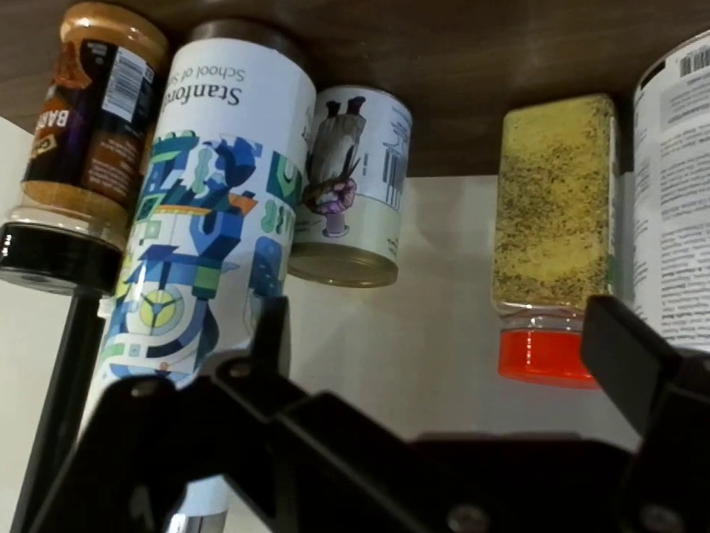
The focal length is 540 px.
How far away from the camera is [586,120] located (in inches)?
10.97

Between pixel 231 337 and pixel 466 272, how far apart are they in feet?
1.02

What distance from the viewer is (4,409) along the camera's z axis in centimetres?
62.4

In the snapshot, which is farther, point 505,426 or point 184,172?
point 505,426

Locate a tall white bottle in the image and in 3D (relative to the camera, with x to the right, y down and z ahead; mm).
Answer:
[217,169], at (-61, -42, 237)

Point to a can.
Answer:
(365, 178)

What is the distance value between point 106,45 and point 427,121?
0.18 metres

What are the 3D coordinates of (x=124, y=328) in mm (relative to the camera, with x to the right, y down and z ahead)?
(-95, 25, 221)

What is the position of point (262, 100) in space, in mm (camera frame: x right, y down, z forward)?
(-44, -78, 253)

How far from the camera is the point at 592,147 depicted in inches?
10.73

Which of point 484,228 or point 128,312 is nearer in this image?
point 128,312

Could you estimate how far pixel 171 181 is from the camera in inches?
9.33

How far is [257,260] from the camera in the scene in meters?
0.24

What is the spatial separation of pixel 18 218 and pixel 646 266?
27.2 centimetres

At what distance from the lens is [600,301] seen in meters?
0.15

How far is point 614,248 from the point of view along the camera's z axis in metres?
0.26

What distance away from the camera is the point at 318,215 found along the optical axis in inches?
11.30

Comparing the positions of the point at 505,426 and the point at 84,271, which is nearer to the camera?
the point at 84,271

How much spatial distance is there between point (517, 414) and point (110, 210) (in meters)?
0.35
